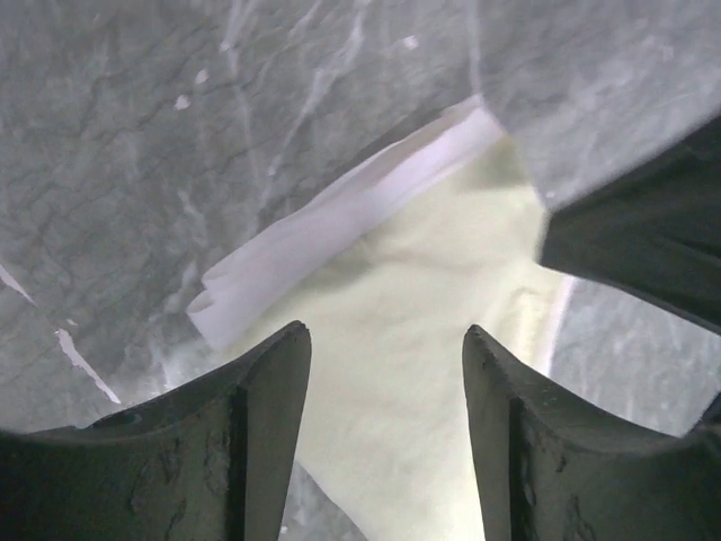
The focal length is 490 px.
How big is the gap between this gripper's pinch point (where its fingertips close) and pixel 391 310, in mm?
63

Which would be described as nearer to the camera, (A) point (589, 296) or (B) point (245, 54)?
(B) point (245, 54)

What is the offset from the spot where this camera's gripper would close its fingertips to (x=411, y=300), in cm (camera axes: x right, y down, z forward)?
(1.6, -0.5, 6.7)

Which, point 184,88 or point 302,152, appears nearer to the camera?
point 184,88

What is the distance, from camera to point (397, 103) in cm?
19.8

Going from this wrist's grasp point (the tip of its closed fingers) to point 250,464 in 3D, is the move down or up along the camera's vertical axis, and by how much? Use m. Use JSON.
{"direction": "down", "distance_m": 0.019}

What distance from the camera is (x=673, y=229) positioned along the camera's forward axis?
130 mm

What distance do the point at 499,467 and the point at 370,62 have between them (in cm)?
15.7

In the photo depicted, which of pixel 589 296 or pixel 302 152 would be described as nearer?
pixel 302 152

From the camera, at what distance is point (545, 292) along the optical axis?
0.250 metres

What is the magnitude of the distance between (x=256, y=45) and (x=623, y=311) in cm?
26.1

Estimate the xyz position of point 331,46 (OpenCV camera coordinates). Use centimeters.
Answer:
(-1.0, -8.3, 18.2)

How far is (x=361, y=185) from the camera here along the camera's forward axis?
0.631ft

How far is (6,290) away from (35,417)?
4.1 cm

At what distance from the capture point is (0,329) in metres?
0.150

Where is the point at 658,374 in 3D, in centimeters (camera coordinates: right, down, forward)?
(21.4, 7.5, 32.8)

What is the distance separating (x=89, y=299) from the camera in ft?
0.522

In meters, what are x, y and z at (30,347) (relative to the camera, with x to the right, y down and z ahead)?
(-0.098, 0.023, 0.154)

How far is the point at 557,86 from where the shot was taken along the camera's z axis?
23.9 cm

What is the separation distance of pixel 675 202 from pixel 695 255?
0.063 ft

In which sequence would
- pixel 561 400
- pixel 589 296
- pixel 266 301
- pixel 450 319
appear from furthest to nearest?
pixel 589 296, pixel 450 319, pixel 266 301, pixel 561 400

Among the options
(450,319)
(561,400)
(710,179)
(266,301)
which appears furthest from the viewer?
(450,319)

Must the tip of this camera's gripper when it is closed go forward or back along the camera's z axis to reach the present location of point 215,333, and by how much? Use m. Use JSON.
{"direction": "forward", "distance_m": 0.029}

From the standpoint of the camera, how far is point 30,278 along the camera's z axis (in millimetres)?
151

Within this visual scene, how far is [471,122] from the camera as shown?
0.685ft

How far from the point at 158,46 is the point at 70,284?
78mm

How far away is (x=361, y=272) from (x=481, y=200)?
6.4cm
